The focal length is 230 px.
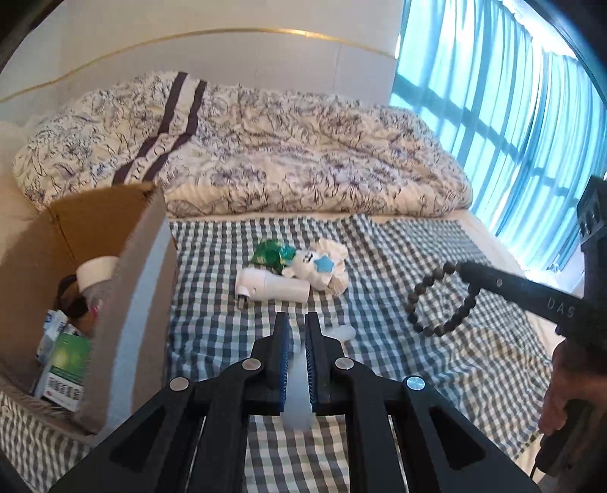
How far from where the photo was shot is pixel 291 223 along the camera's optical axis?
1.457 ft

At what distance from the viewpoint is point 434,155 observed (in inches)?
23.78

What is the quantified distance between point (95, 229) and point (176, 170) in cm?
26.3

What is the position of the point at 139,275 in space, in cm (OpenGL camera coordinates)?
(-13.1, -1.3, -16.6)

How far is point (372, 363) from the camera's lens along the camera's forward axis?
0.252 m

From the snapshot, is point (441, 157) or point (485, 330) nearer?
point (485, 330)

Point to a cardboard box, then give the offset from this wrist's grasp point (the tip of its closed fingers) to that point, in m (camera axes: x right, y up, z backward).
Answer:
(125, 266), offset (-0.128, 0.030, -0.014)

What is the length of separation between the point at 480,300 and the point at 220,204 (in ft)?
1.809

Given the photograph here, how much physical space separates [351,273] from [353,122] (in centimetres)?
53.5

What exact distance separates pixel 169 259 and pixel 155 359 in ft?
0.424

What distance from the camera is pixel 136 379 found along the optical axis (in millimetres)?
127

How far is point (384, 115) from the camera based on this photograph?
649 mm

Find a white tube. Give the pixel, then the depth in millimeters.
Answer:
(273, 289), 300 millimeters

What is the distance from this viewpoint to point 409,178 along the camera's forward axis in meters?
0.534

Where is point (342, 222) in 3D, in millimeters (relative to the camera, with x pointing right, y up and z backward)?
(97, 77, -463)

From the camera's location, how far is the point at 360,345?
0.270 meters

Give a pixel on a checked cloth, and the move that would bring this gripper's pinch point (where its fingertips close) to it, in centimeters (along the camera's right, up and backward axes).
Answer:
(393, 357), offset (12.6, -8.9, -13.0)

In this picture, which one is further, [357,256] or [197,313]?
[357,256]

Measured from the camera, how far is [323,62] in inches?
33.18

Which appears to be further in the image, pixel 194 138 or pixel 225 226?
pixel 194 138

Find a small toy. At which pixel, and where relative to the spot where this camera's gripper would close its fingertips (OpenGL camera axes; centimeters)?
[311,266], offset (2.3, 2.7, -18.1)
